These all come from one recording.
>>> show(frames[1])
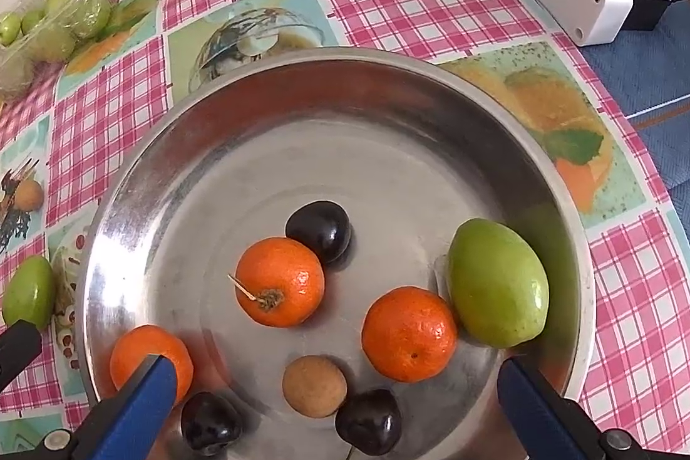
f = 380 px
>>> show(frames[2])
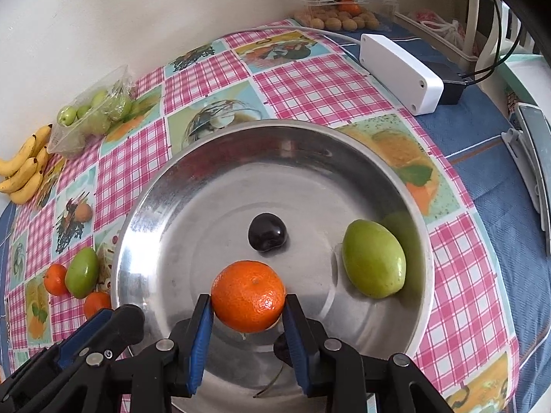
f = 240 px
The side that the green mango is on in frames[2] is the left.
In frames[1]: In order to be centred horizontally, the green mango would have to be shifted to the right.
